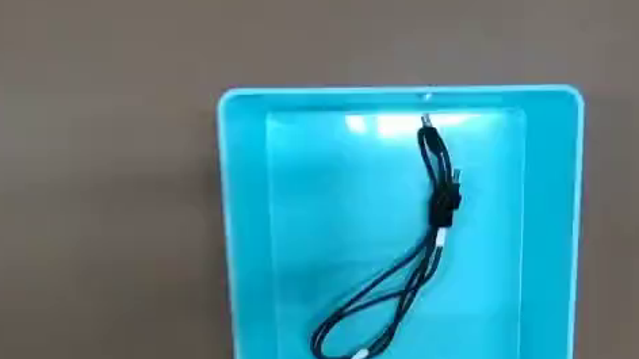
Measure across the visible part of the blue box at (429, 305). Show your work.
Physical span ≈ 24.2 cm
Opposite edges: (232, 307), (573, 304)
Span in pixels = √((573 − 232)² + (307 − 304)²) = 341 px
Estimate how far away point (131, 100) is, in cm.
43.3
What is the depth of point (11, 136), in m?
0.434
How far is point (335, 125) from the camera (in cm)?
44.1
